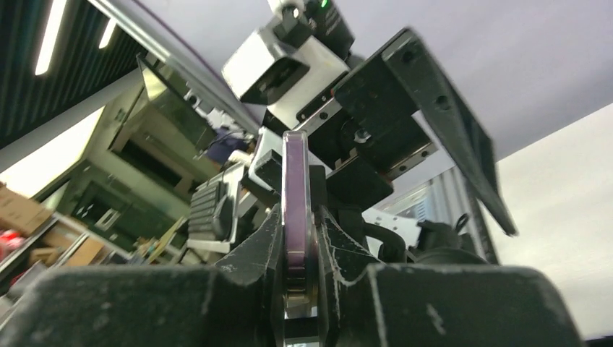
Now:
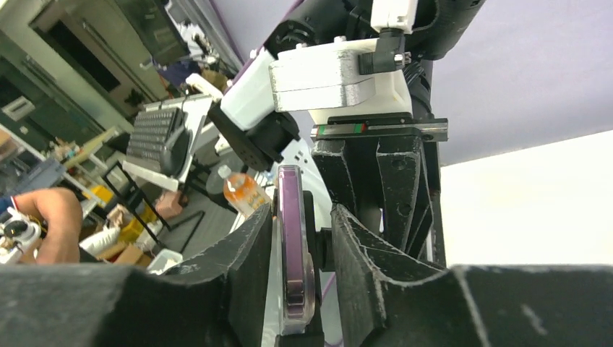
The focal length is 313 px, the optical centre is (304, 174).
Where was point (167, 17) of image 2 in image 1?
[196, 112]
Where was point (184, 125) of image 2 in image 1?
[227, 194]
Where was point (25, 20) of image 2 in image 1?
[105, 146]
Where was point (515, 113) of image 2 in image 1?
[530, 102]
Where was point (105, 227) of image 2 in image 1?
hidden
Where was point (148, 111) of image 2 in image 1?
[199, 191]
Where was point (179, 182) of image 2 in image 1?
[230, 243]
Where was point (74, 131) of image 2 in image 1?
[151, 228]
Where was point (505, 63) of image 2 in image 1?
[499, 61]
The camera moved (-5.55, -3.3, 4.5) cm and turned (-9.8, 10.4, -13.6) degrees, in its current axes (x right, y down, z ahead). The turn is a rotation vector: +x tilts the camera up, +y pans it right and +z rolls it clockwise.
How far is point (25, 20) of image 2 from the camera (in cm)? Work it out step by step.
Same point in image 1: (105, 146)
Lens distortion: small
With the camera's turn undone = (105, 146) rotated by (9.8, -10.4, 13.6) degrees = (24, 18)
Disparity in y = 18 - 20 = -2 px, too small to triangulate
Estimated depth: about 420.1 cm
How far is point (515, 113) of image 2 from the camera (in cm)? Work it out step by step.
Same point in image 1: (530, 102)
Lens distortion: small
With the camera's turn undone = (530, 102) rotated by (9.8, -10.4, 13.6) degrees = (475, 101)
Disparity in x = 475 - 515 = -40 px
Pixels from centre = 475 - 304 = 171 px
Depth = (focal length * move right - pixels from centre * move ahead) / disparity = (313 * (-5.55) - 171 * 4.5) / (-40) = (-1737.15 - 769.5) / (-40) = -2506.65 / (-40) = 62.7 cm
